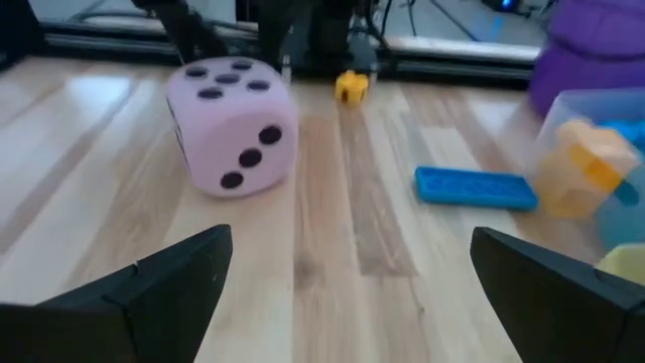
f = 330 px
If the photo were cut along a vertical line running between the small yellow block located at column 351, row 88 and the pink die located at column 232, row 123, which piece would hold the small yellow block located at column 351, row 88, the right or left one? right
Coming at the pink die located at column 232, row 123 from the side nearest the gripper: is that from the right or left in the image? right
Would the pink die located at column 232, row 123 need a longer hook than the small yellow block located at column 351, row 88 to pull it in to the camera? no
